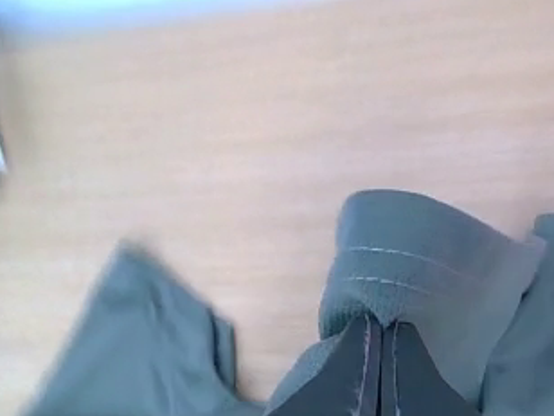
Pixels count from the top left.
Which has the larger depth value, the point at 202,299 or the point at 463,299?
the point at 202,299

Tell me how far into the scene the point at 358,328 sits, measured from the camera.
135 mm

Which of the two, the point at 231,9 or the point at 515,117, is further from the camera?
the point at 231,9

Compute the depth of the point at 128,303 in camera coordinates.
513 mm

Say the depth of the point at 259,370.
452 mm

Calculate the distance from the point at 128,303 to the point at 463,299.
393 mm

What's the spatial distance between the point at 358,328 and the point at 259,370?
328 mm

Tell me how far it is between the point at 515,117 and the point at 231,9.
249 mm

